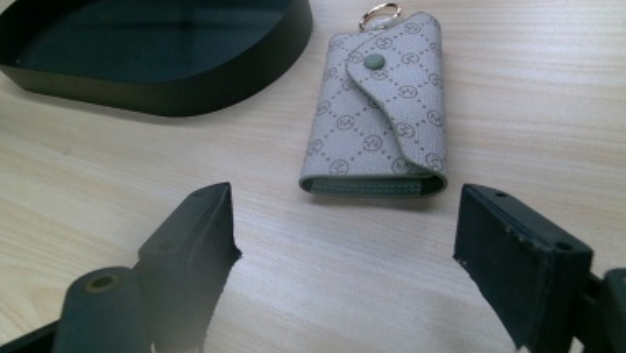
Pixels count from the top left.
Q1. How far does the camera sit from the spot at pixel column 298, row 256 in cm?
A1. Approximately 15.8 centimetres

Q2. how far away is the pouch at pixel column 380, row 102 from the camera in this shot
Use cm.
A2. Approximately 16.1 centimetres

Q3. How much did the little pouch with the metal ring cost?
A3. Can't tell from the photo

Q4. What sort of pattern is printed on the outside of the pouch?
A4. Circled emblems with dotted diagonal lines

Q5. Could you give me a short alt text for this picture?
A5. A small snap-closed pouch lies on a pale wood-grain table near a dark tray, with black gripper jaws in the foreground.

